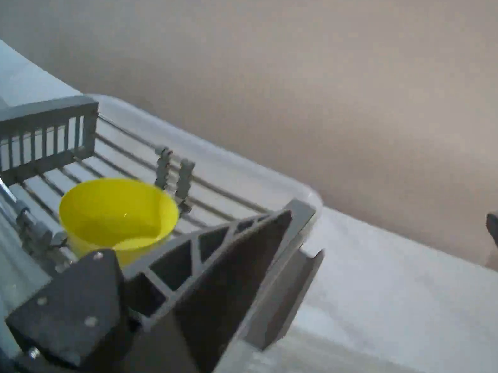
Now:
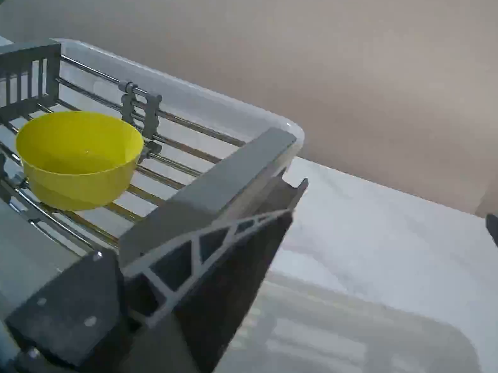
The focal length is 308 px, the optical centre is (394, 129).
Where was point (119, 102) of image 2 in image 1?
[153, 164]
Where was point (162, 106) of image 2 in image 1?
[195, 172]
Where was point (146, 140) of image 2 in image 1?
[178, 203]
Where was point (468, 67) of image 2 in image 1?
[484, 117]
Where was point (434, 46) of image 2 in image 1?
[452, 96]
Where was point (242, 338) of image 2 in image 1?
out of view
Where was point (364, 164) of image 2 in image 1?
[379, 207]
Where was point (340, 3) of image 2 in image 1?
[363, 54]
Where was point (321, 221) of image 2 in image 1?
[334, 272]
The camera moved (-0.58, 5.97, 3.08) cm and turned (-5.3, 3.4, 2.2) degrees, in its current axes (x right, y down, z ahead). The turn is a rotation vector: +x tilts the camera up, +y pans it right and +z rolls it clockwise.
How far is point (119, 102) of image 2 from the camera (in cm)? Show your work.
Match in image 1: (153, 164)
Lens distortion: too large to triangulate
Depth ≈ 34.2 cm
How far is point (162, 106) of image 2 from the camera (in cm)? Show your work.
Match in image 1: (195, 172)
Lens distortion: too large to triangulate
Depth ≈ 34.4 cm
